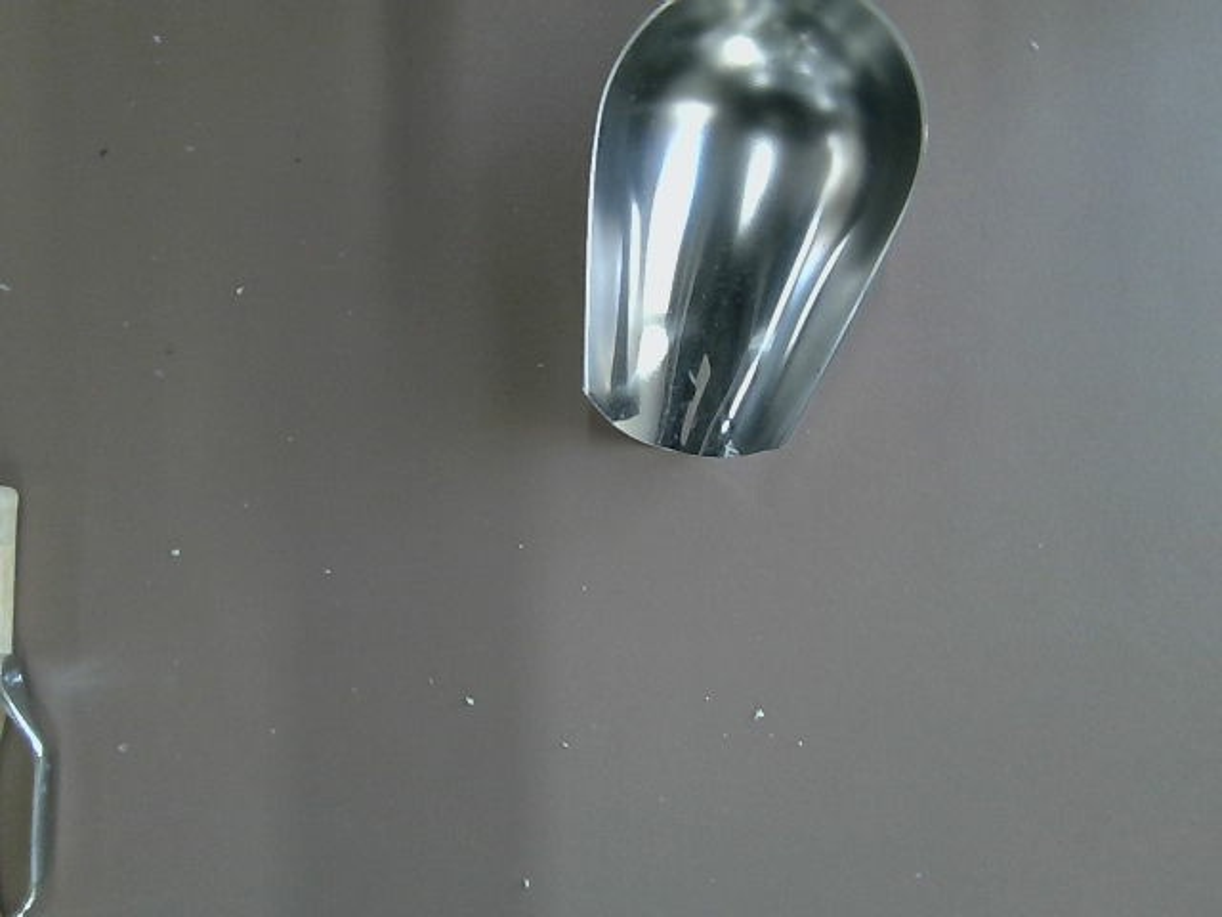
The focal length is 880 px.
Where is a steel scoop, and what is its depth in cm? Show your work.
Position in the image: (760, 134)
Edge pixels: (591, 218), (892, 233)
Size in the image = √((892 − 591)² + (233 − 218)²) = 301 px
Actual size ≈ 9.3 cm
Depth = focal length × actual size / size in the image = 880 × 9.3 / 301 = 27.2 cm
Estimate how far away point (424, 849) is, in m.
0.32
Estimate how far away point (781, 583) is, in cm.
30.8
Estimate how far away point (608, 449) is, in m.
0.31
